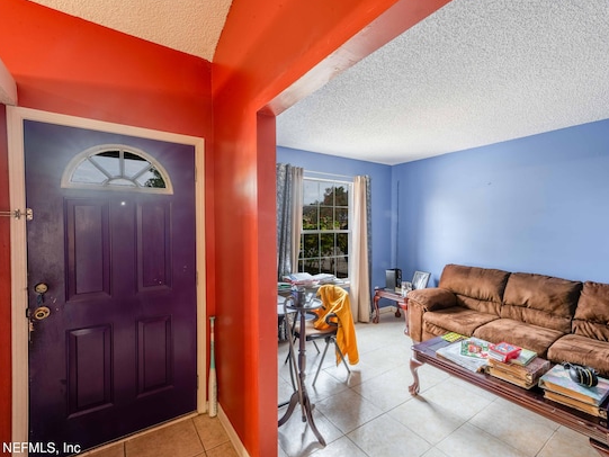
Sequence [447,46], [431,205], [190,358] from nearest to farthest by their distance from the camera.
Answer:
1. [447,46]
2. [190,358]
3. [431,205]

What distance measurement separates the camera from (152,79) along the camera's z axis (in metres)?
2.09

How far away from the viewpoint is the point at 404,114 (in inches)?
108

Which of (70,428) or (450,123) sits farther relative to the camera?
(450,123)

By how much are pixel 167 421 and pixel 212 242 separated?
1.37 m

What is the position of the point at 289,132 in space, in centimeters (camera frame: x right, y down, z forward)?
(-16, -113, 332)

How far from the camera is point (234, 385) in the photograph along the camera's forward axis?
1951 mm

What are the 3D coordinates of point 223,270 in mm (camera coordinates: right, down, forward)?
(-598, 316, 2139)

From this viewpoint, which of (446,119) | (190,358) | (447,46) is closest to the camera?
(447,46)

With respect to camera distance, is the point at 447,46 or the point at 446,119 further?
the point at 446,119

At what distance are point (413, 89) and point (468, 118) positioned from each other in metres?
0.98

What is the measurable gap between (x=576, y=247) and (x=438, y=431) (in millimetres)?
2557

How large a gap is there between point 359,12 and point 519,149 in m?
3.56

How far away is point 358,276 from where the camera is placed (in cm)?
443

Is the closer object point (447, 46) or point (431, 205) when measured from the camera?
point (447, 46)

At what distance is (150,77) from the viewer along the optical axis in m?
2.08

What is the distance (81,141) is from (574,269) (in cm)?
465

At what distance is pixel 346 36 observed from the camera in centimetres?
92

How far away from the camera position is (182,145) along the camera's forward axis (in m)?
2.21

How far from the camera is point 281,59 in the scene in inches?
51.2

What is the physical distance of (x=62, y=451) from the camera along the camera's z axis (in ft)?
6.07

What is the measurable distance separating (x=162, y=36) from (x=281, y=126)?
134cm

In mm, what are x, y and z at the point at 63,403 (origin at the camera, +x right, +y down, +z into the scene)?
(-1512, 1104, 1855)
